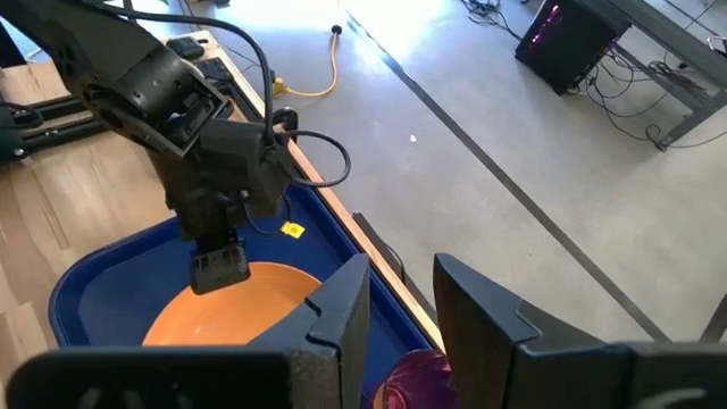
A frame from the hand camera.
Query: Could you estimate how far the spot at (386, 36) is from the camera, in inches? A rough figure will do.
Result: 98 in.
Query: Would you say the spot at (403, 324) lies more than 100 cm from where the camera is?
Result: No.
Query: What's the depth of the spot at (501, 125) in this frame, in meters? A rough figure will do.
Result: 2.29 m.
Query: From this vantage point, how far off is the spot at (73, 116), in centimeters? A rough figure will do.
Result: 57 cm.
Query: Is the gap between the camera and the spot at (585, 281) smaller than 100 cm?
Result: No.
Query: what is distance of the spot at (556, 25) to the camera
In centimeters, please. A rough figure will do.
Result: 242 cm.
